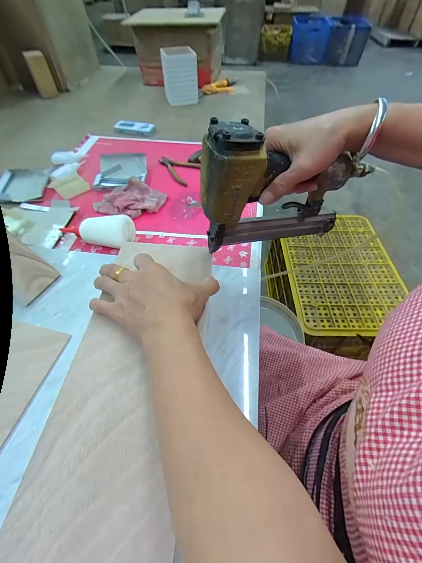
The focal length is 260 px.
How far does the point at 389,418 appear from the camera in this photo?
0.512 feet

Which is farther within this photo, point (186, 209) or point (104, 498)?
point (186, 209)

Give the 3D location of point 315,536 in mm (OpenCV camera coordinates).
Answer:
(54, 131, 135)

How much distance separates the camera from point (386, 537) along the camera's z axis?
0.423 feet

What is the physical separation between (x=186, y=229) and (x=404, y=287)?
847mm

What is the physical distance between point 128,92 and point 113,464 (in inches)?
52.13

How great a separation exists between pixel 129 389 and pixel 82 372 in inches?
2.26

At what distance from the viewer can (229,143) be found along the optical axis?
25.5 centimetres

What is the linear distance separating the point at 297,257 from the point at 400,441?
918 mm

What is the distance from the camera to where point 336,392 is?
0.39 metres

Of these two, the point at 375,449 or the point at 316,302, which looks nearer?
the point at 375,449

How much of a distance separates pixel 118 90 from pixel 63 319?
1.13 meters

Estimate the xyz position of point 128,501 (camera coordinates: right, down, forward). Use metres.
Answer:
(-0.069, 0.184, 0.221)

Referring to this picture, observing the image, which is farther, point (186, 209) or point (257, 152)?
point (186, 209)

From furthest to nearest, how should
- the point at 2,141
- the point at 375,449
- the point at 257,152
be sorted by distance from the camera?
the point at 2,141 → the point at 257,152 → the point at 375,449

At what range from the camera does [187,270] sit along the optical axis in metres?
0.37

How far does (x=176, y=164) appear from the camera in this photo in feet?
2.38

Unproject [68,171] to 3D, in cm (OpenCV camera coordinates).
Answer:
(-37.5, -28.9, 69.3)

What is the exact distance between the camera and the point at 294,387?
1.383ft

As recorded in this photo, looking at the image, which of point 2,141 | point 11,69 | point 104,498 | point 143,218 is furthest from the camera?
point 11,69

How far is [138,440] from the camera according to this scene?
9.76 inches

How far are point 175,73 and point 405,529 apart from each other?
1203mm

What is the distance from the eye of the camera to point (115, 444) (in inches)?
9.71
